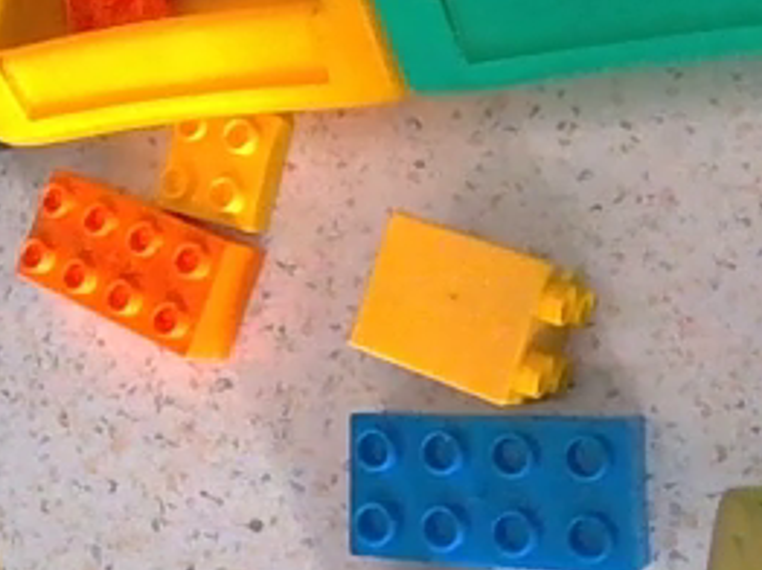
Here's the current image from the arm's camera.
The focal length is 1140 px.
The blue lego located at (449,490) length, in mm? Say it as you would aloud.

Sixty-four millimetres.

The yellow brick located at (460,309) length, in mm? Say it as you would aloud.

Forty-five millimetres.

Tell me if the blue lego located at (449,490) would slide into a 20 millimetres opening without touching the sides.

No.

What depth would a depth sensor at the camera report for the yellow brick located at (460,309), in mm? Say it as you would aloud.

Two hundred forty-four millimetres.

